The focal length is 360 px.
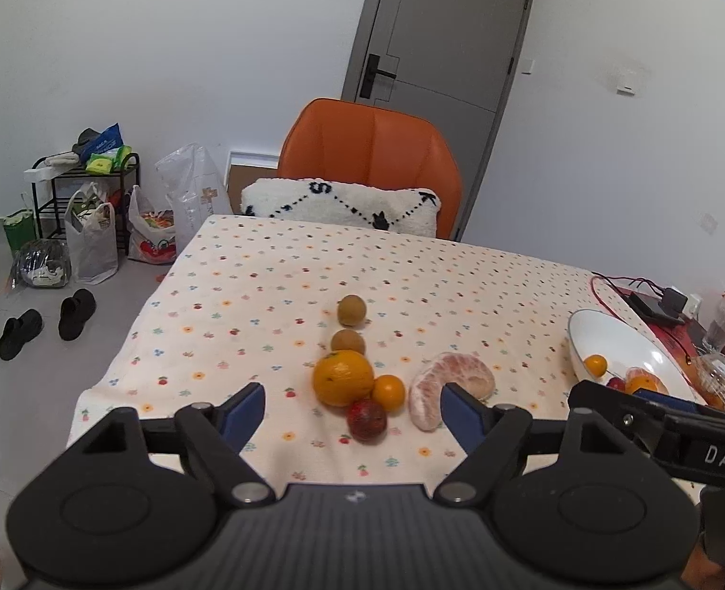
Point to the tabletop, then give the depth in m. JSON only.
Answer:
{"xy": [274, 282], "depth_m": 0.338}

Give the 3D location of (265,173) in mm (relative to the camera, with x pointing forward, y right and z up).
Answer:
(1632, -475, 604)

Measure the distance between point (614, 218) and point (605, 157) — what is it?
0.257 meters

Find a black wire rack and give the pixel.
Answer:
(80, 174)

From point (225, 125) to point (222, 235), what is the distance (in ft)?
4.845

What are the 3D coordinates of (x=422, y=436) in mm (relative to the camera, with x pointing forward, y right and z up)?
(223, 41, -95)

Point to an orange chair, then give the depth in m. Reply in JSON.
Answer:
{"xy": [369, 158], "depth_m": 0.885}

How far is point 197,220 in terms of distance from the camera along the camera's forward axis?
145.7cm

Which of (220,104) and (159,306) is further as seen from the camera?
(220,104)

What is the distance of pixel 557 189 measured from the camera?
134.0 cm

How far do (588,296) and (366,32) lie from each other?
1.590m

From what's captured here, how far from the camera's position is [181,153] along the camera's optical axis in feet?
4.390

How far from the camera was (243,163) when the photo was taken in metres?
1.598

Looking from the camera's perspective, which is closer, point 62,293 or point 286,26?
point 62,293

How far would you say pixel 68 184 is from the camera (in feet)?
4.388

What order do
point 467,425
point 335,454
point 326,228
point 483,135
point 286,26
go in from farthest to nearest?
point 483,135 → point 286,26 → point 326,228 → point 335,454 → point 467,425

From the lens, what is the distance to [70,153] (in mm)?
1239

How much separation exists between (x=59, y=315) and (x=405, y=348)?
155.0cm

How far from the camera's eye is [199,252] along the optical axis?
35.0 cm

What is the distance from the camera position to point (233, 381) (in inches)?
8.77

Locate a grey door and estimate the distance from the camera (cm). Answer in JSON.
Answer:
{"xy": [435, 58], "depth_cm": 150.5}
